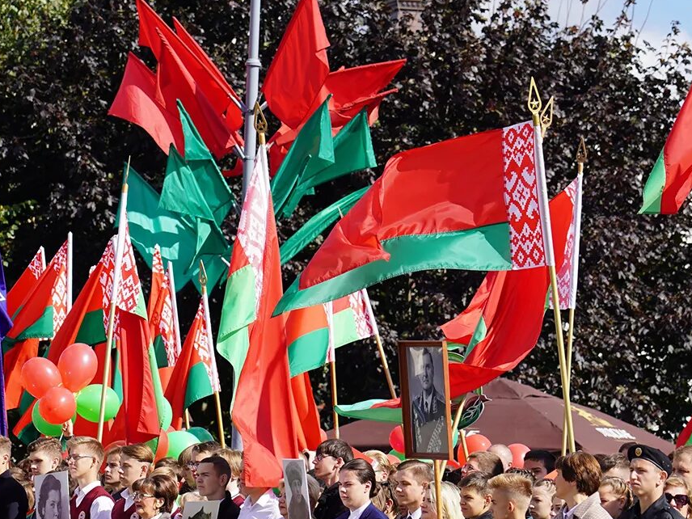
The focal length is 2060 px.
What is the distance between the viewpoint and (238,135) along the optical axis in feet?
81.2

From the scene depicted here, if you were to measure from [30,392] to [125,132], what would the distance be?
488 inches

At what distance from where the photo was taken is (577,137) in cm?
3230

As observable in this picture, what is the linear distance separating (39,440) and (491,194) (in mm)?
3790

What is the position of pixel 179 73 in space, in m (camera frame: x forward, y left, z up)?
(24.43, 1.97, 2.20)

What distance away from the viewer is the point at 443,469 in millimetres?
13012

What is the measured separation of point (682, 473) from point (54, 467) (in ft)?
16.3

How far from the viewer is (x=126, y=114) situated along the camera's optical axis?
23812mm

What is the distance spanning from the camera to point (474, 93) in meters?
32.3

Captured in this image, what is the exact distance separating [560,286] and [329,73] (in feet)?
24.5

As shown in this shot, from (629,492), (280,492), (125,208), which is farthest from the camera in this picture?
(125,208)

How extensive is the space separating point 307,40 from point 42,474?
32.8ft

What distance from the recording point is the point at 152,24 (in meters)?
24.2

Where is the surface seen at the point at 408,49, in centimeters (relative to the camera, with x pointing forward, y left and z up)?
(3229, -98, 328)

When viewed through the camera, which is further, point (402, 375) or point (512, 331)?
point (512, 331)

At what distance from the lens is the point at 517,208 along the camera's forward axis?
14.5m

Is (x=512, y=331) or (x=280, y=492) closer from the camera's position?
(x=280, y=492)

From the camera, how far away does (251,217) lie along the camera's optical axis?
641 inches

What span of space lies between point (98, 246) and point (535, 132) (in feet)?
60.0

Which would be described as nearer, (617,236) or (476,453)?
(476,453)

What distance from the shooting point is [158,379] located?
19.7 m

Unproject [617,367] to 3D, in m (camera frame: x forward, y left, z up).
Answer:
(31.57, -4.14, -1.65)

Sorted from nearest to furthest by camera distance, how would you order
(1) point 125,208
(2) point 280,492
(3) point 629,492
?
(3) point 629,492 < (2) point 280,492 < (1) point 125,208
